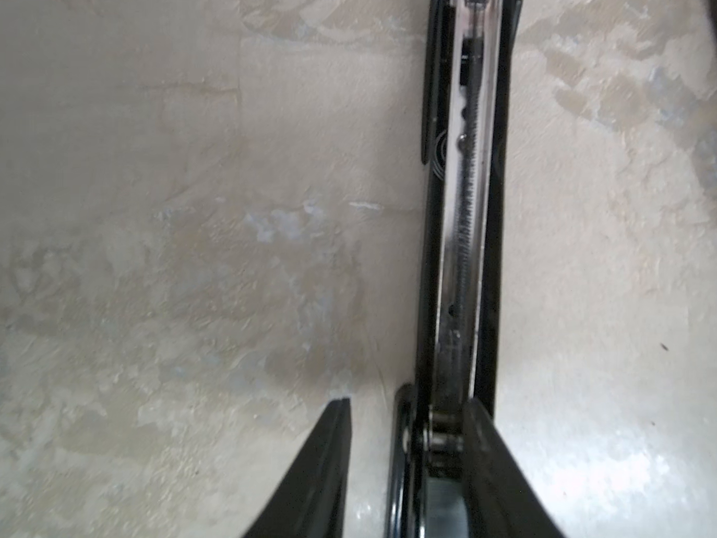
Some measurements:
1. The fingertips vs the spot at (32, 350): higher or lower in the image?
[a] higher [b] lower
[b] lower
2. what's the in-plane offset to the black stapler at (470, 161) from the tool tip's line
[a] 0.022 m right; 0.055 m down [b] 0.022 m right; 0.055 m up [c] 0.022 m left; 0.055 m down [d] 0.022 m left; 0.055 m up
[b] 0.022 m right; 0.055 m up
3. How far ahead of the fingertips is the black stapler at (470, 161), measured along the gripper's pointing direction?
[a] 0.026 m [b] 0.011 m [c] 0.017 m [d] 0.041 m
[d] 0.041 m
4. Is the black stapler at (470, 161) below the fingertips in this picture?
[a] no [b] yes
[a] no
